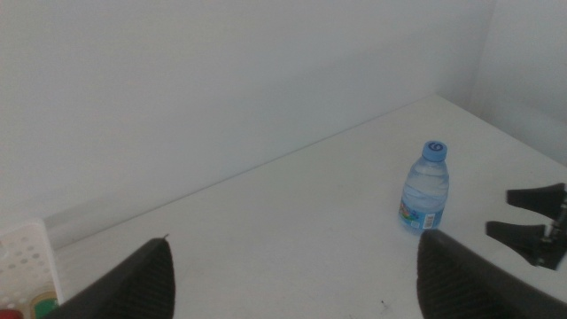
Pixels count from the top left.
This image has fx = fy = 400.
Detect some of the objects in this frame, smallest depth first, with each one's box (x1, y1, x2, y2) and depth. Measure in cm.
white plastic basket: [0, 219, 64, 318], 54.4 cm
clear plastic water bottle: [399, 141, 449, 235], 56.7 cm

